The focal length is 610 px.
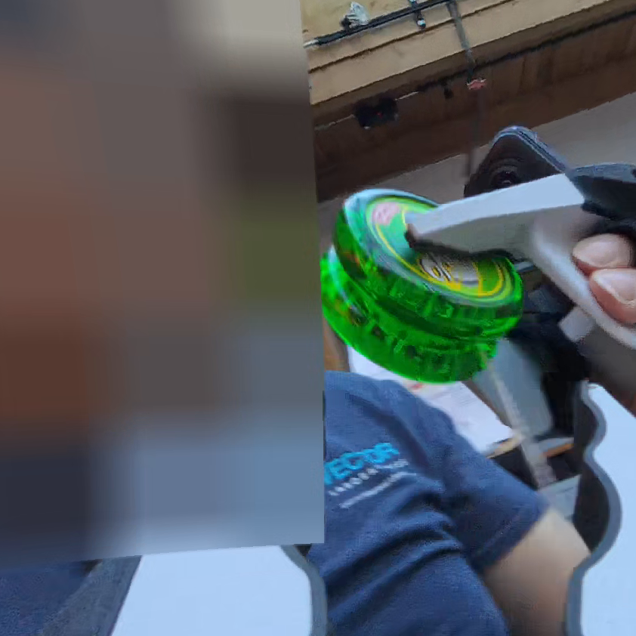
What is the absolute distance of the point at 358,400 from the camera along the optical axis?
43.3 cm

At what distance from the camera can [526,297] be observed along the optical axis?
242 mm

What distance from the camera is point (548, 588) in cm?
33.8

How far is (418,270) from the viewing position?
0.153 metres

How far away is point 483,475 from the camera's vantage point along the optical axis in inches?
15.56

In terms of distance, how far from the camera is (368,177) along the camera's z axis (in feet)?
17.491
